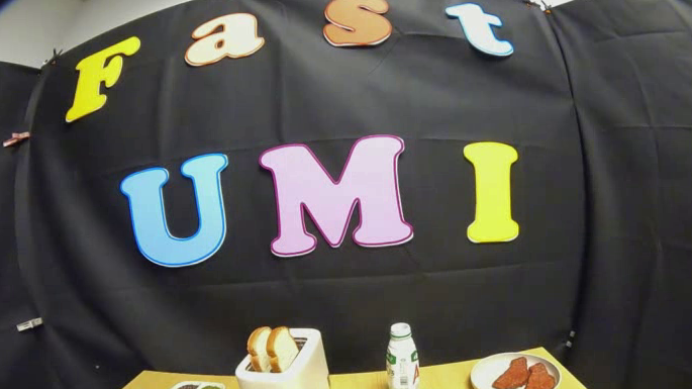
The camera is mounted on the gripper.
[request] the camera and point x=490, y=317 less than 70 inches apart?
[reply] Yes.
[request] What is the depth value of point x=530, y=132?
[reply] Roughly 33.8 inches.
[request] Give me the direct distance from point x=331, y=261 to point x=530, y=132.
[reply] I'd say 28.8 inches.
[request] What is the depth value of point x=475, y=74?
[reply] 34.3 inches from the camera.
